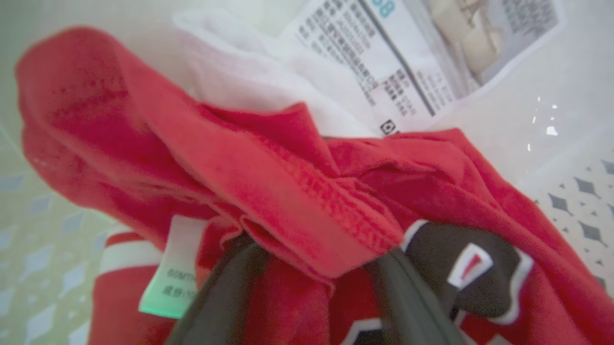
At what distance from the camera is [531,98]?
95 millimetres

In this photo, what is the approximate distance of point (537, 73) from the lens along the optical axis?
9.0 centimetres

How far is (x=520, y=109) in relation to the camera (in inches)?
3.83

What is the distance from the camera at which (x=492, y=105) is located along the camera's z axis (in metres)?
0.10

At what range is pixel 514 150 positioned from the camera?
0.10 metres
